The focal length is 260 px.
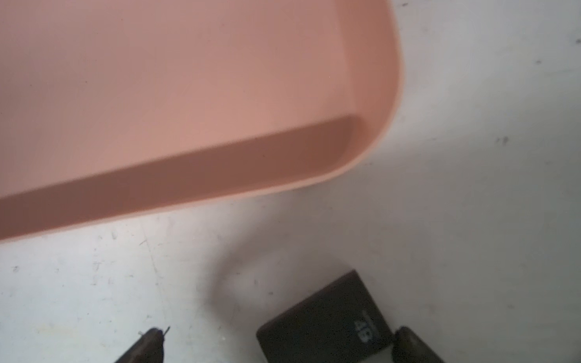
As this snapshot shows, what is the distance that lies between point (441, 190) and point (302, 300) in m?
0.07

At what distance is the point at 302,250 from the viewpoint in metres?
0.11

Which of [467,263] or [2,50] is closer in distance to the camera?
[467,263]

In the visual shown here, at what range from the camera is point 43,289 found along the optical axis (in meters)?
0.13

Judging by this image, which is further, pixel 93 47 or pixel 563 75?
pixel 93 47

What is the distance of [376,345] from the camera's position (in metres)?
0.09

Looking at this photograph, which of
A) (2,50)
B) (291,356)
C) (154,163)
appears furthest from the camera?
(2,50)

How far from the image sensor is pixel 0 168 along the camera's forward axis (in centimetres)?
13.7

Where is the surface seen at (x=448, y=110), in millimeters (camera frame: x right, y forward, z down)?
(60, 106, -25)

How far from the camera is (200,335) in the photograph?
111 millimetres

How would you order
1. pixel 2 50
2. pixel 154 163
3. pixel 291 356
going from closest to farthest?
pixel 291 356 < pixel 154 163 < pixel 2 50

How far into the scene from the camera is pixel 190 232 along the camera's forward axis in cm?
11.7

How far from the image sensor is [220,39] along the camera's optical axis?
0.12m

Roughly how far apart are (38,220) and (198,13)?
5.00 inches

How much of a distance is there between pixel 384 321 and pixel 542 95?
0.312 ft

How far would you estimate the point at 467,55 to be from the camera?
0.350 feet

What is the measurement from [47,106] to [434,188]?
0.19 meters

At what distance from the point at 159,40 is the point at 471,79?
0.453 ft

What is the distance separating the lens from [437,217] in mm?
102

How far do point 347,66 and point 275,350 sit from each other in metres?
0.11

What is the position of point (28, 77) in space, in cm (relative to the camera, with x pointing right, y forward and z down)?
(-14.5, 14.1, -5.3)

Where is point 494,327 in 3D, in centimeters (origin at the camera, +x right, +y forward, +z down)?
(7.1, 9.5, 4.8)

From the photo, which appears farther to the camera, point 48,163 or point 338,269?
point 48,163
